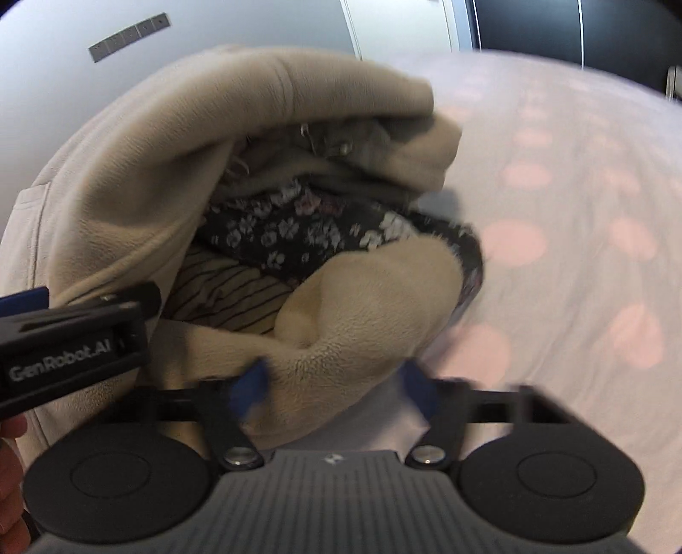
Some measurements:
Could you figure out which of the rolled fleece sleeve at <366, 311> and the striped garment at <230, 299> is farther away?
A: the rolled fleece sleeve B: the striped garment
B
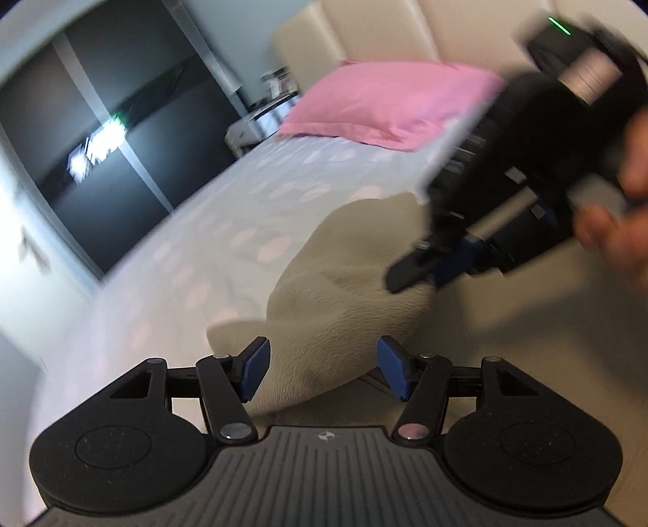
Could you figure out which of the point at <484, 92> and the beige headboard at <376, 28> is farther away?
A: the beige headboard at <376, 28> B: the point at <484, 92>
A
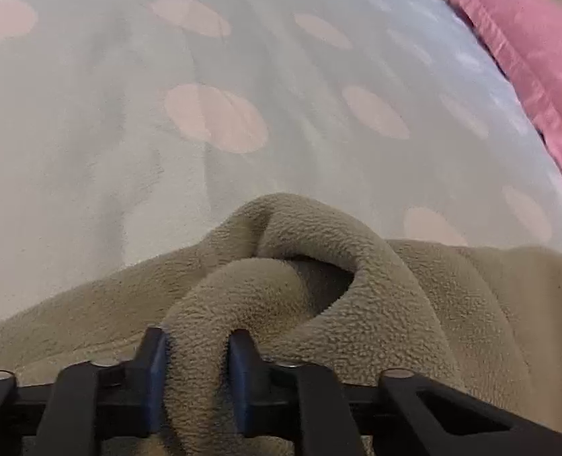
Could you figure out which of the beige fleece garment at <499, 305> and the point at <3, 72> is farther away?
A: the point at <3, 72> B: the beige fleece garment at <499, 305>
A
